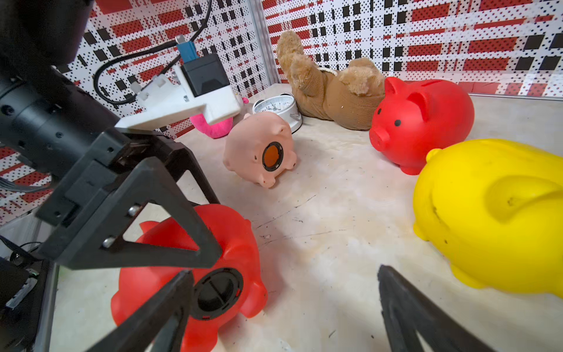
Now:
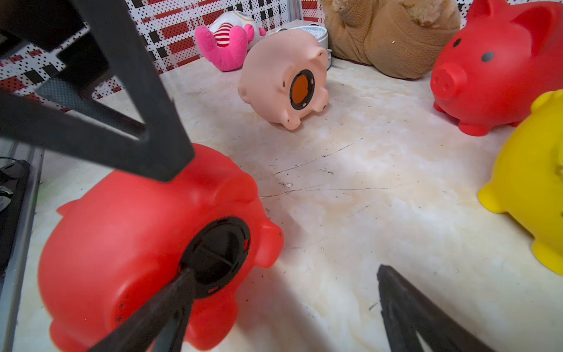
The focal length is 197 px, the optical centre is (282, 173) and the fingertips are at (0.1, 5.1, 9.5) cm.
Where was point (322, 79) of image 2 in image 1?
[288, 144]
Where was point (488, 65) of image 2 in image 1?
[399, 128]
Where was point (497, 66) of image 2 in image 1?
[405, 129]
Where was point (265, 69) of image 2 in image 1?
[241, 146]
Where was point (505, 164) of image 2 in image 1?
[415, 204]
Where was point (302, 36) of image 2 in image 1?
[267, 118]
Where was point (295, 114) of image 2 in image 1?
[269, 175]
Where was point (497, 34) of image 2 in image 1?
[400, 107]
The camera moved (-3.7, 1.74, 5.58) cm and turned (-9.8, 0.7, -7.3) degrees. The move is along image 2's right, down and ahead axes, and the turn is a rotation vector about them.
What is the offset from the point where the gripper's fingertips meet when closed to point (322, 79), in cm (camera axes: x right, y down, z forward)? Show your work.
In image 1: (288, 144)
Lens distortion: small, but non-square pixels can throw off triangulation
Depth ≈ 25.6 cm
Right of the camera ≈ 5.1 cm
Down from the camera ≈ -11.3 cm
Offset = (right, down, depth) - fingertips = (5.1, -11.3, 25.6) - (0.1, 5.1, 9.5) = (5.0, -16.4, 16.1) cm
Would closing now pinch that exact spot? no
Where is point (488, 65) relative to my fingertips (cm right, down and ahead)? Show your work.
In image 1: (399, 128)
Lens distortion: small
Without the rotation = (399, 128) rotated by (9.8, -0.7, 7.3) degrees = (409, 108)
Disparity in x = 409 - 488 = -79 px
Pixels from centre = 409 - 282 = 127 px
Depth = (focal length × move right - pixels from centre × move ahead) / disparity = (197 × (-3.7) - 127 × 5.58) / (-79) = (-728.9 - 708.66) / (-79) = -1437.56 / (-79) = 18.2 cm
Right of the camera ≈ 19.0 cm
Down from the camera ≈ -9.3 cm
Offset = (right, down, depth) - fingertips = (19.0, -9.3, 18.2) - (0.1, 5.1, 9.5) = (18.9, -14.4, 8.7) cm
Would closing now pinch that exact spot? no
